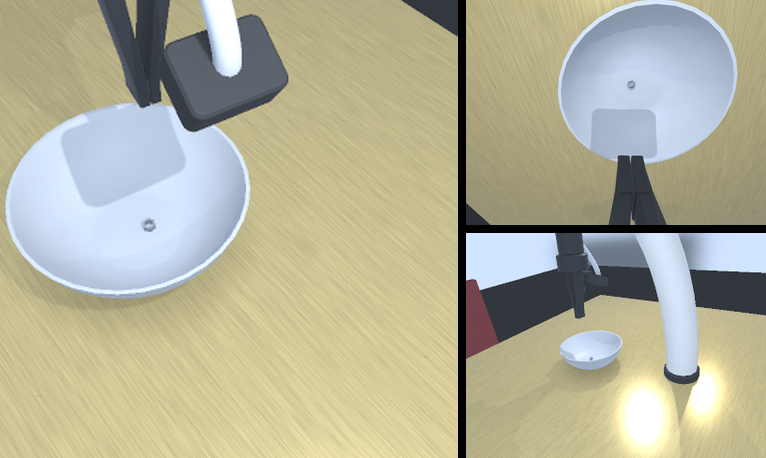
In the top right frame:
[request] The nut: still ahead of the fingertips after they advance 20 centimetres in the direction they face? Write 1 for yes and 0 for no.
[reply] 0
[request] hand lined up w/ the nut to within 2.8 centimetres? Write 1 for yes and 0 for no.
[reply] 1
